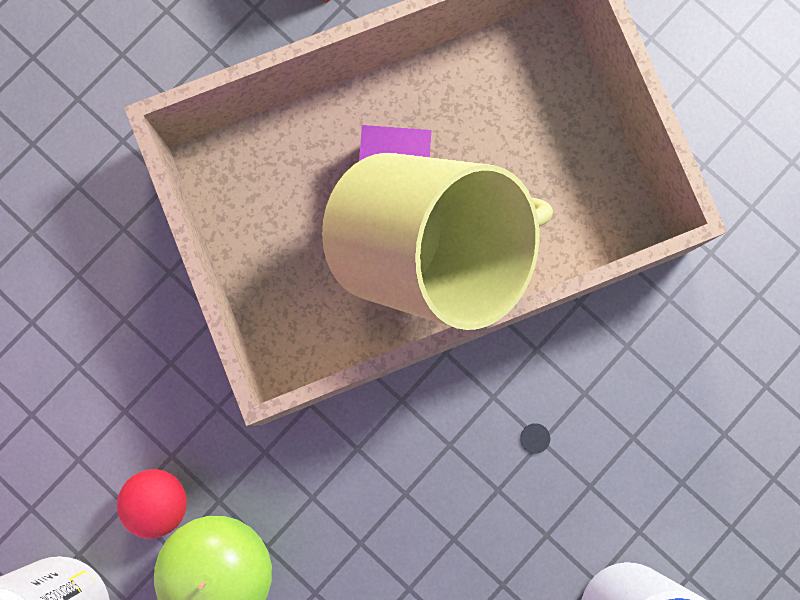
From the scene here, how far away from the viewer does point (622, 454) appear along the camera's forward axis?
644 millimetres

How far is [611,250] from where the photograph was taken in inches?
25.83

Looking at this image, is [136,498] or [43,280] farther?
[43,280]

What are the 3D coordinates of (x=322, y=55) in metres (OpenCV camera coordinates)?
(-0.047, -0.148, 0.607)

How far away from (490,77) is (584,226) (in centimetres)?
11.8

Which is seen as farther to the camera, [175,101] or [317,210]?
[317,210]

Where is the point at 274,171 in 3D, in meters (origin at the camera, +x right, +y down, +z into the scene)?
(-0.082, -0.084, 0.658)

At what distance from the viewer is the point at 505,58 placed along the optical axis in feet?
2.198

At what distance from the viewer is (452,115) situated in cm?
66.5

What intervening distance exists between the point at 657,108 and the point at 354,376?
23.9cm

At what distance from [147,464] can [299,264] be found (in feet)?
0.525

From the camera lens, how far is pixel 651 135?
61.8 centimetres

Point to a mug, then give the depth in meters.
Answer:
[456, 243], 0.609 meters

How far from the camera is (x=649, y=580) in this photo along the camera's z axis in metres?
0.563

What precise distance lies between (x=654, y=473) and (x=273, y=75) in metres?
0.346

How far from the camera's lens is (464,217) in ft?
1.973

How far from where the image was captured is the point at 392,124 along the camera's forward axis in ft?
2.177

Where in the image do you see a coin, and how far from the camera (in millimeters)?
[535,438], 642 millimeters
